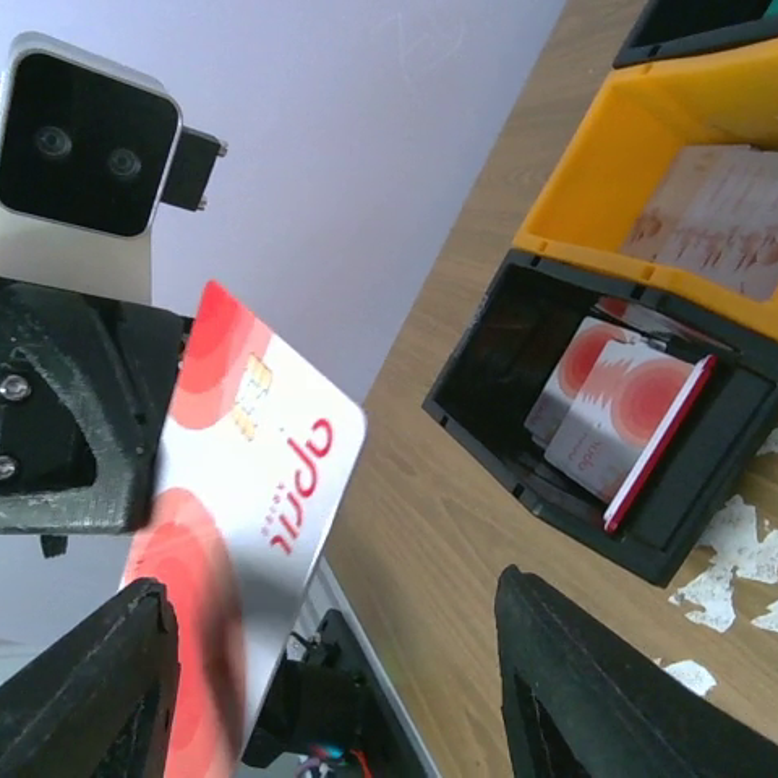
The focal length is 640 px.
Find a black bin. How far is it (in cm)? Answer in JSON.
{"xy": [482, 397], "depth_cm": 43.4}
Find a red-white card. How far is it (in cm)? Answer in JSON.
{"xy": [261, 438], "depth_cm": 9.1}
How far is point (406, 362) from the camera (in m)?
0.649
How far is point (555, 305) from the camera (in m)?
0.425
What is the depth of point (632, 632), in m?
0.324
